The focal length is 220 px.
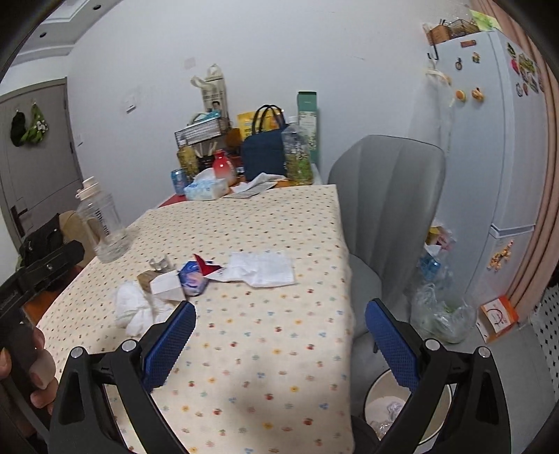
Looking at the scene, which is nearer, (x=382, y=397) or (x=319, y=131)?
(x=382, y=397)

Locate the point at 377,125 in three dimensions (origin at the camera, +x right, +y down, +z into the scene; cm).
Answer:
(49.3, -57.3, 89.4)

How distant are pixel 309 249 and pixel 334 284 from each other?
9.6cm

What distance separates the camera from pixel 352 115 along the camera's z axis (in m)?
0.886

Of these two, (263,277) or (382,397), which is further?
(382,397)

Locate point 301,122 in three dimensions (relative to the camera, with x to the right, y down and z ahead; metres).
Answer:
(0.099, -0.538, 0.881)

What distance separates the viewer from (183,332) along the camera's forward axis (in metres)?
0.091

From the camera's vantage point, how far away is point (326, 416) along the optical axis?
0.471ft

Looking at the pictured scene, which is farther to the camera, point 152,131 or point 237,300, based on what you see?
point 152,131

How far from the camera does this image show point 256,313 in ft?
0.885

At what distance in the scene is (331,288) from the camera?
288 mm

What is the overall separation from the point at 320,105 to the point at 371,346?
119.0cm

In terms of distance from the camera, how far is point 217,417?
0.492ft

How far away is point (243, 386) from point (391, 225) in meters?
0.606

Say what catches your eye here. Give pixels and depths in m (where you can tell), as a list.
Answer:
- creased white paper (262, 267): 0.330 m
- fridge (489, 157)
- blue wrapper (192, 278): 0.310 m
- grey chair (388, 210): 0.622 m
- crumpled white tissue (135, 309): 0.253 m
- round bin (385, 393): 0.496 m

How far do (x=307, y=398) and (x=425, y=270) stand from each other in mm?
989

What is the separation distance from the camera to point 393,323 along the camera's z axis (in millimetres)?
81

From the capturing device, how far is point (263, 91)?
0.872 meters
